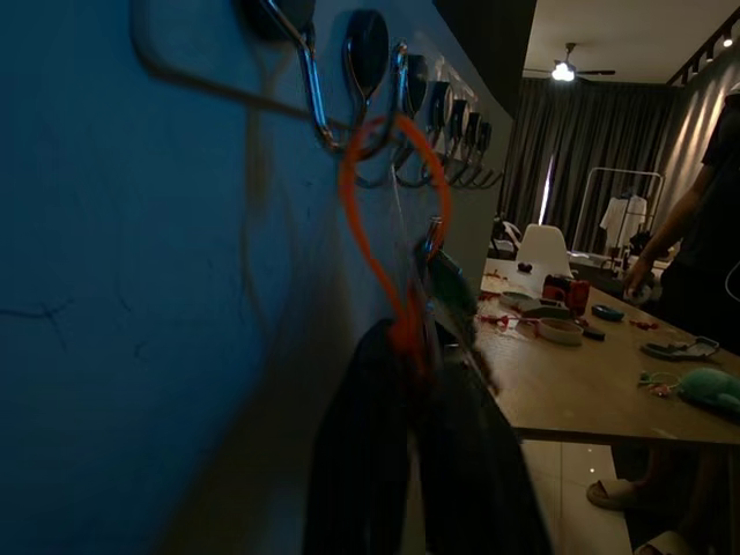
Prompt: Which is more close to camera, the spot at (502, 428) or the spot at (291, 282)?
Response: The spot at (502, 428)

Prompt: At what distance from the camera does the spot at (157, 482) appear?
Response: 86 millimetres

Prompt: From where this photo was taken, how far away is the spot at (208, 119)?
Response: 79 millimetres

